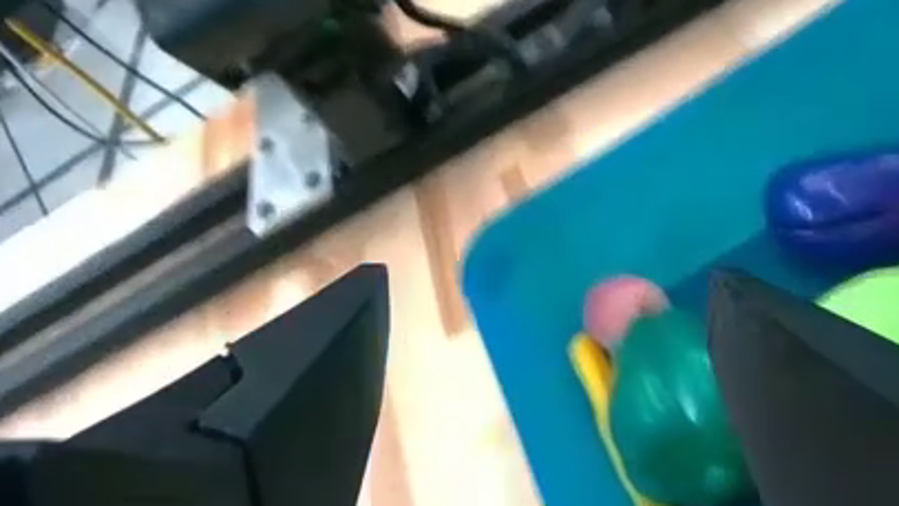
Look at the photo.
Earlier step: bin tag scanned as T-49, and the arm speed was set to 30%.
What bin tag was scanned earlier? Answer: Tag T-49
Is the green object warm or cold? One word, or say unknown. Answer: Unknown
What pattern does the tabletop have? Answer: It has a wood-grain pattern with lighter and darker strips.
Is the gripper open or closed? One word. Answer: Open
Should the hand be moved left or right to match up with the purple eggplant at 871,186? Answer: I'd say right.
